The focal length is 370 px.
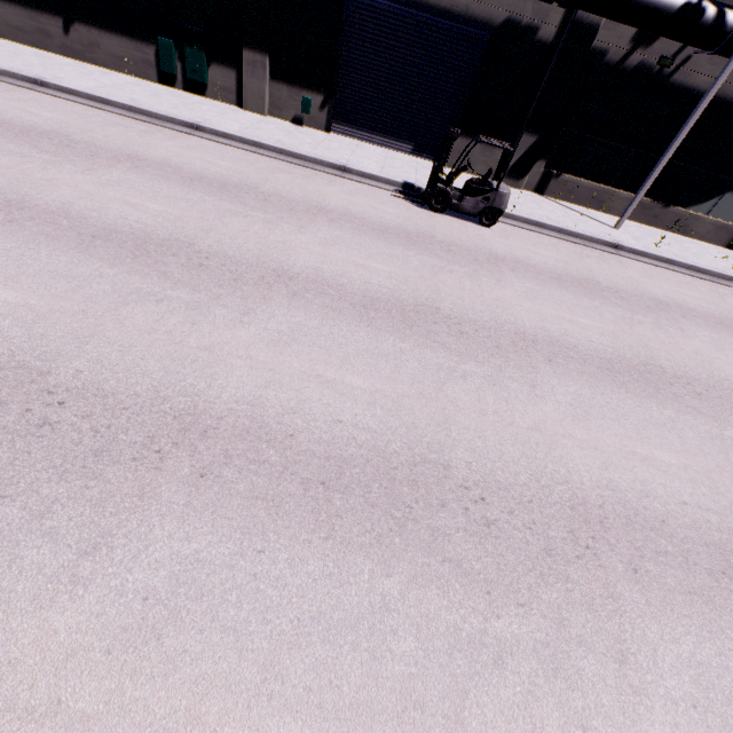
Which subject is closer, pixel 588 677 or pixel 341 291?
pixel 588 677

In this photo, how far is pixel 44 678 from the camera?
2.59 meters

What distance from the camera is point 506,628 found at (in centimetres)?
349

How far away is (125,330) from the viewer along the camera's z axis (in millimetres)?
5141

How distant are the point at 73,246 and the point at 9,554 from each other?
17.2 ft

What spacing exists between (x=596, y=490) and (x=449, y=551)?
2479 millimetres

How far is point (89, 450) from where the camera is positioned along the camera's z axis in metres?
3.82

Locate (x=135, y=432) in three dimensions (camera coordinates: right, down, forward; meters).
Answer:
(-2.57, 0.73, 4.08)

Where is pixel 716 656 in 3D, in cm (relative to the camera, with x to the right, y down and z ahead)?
(357, 296, 374)

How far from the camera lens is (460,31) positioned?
42.5 ft

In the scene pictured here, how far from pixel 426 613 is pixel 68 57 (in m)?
22.1

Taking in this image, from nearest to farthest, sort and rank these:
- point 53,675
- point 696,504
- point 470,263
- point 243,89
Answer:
1. point 53,675
2. point 696,504
3. point 470,263
4. point 243,89

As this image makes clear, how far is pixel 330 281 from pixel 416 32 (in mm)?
12012

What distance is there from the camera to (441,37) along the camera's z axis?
43.0 ft

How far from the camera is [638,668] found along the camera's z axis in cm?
350

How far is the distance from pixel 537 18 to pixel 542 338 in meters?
12.3

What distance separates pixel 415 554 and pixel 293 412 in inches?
86.7

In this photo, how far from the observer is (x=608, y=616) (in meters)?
3.79

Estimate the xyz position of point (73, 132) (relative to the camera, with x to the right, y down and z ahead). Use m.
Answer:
(-7.89, -6.32, 9.88)

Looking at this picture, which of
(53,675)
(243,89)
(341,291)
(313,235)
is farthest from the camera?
(243,89)

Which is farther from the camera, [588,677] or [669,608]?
[669,608]

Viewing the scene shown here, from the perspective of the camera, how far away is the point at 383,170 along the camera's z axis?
13078 mm

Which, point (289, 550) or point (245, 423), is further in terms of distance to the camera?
point (245, 423)
